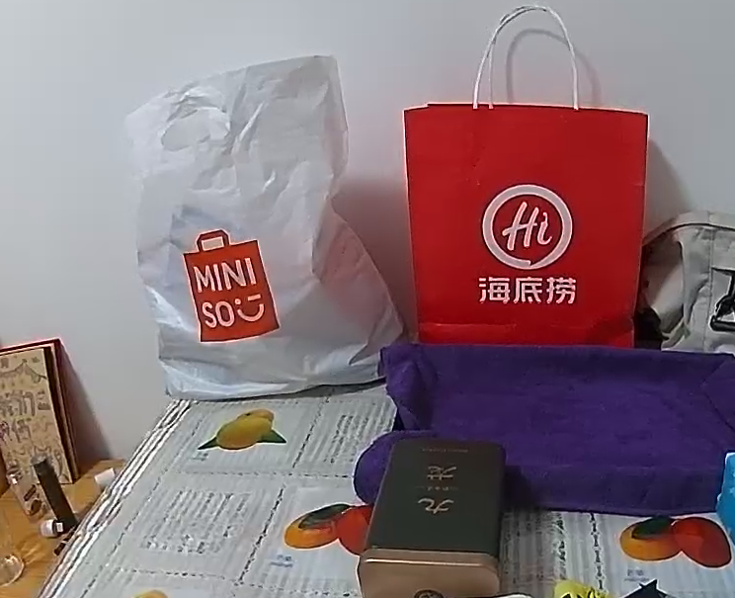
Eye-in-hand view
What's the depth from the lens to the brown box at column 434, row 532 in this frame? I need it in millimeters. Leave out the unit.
324
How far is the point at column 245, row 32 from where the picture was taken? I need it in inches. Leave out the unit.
26.6
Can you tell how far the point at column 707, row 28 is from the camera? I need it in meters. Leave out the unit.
0.582
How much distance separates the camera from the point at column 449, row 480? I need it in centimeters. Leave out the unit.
36.6
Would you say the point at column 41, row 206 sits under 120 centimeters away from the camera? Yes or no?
yes
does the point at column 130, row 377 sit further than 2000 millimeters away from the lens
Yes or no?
no
